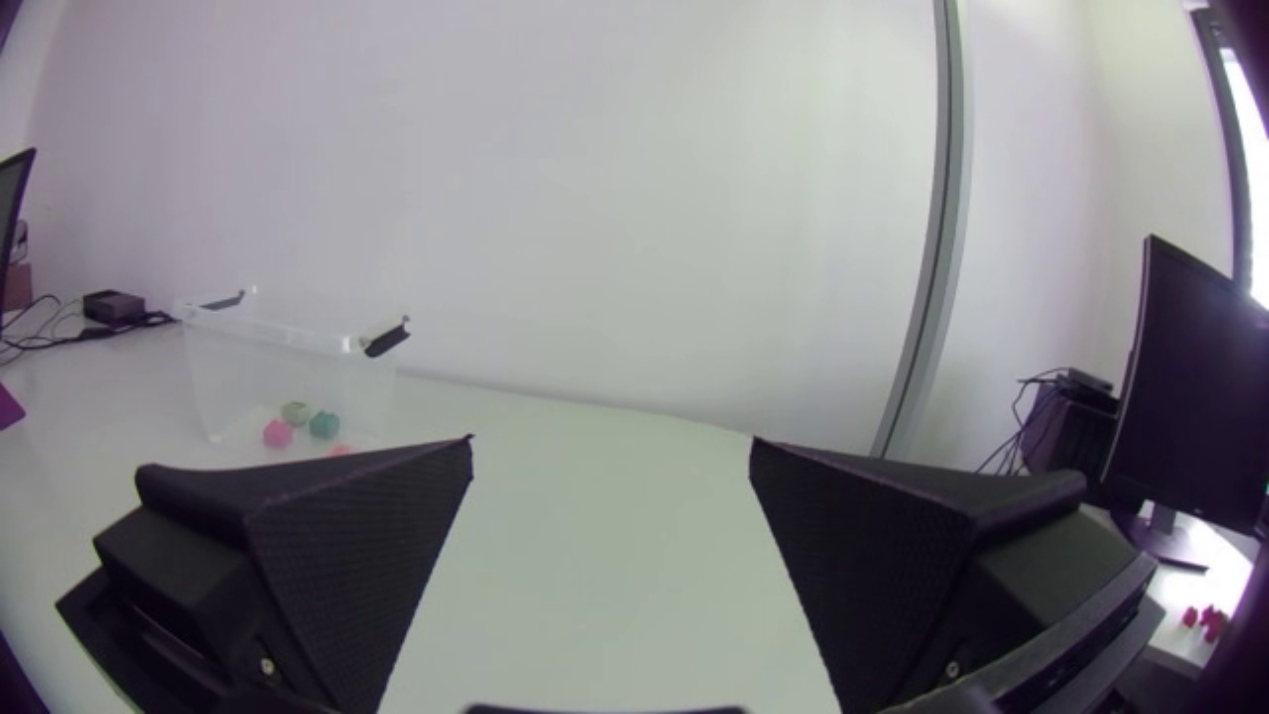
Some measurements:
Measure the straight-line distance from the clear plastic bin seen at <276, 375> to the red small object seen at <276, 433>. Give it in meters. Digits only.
0.117
